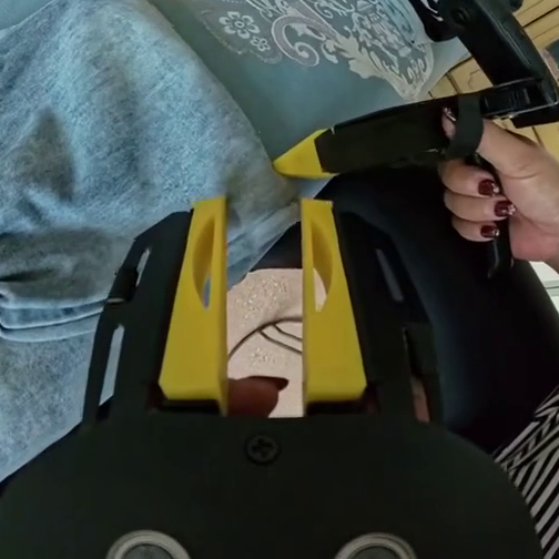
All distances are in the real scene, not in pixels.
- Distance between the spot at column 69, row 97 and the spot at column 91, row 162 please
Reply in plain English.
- Looks like 0.053 meters.
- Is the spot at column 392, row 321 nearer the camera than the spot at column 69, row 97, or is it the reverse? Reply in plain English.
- The spot at column 392, row 321 is closer to the camera.
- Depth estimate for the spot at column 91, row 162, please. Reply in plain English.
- Roughly 0.168 meters from the viewpoint.
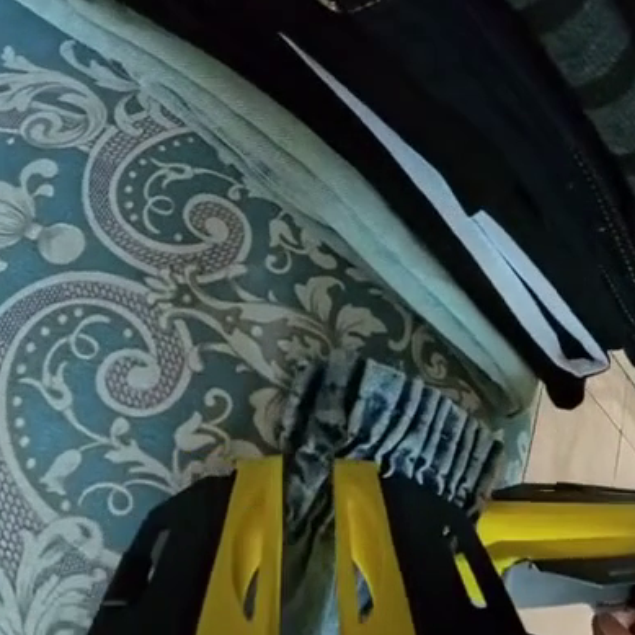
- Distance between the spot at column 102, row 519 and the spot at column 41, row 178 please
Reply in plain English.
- Looks like 0.153 meters.
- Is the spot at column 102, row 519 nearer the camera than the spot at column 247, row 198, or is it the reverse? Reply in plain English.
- The spot at column 102, row 519 is closer to the camera.
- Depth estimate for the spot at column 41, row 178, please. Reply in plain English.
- Roughly 0.187 meters from the viewpoint.
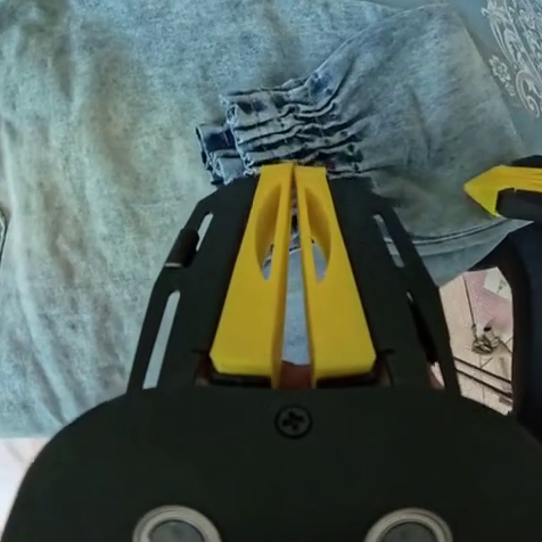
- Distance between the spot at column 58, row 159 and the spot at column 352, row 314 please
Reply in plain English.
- Looks like 0.213 meters.
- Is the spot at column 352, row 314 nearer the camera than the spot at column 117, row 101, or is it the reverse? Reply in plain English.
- The spot at column 352, row 314 is closer to the camera.
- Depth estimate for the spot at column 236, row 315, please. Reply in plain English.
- Roughly 0.077 meters from the viewpoint.
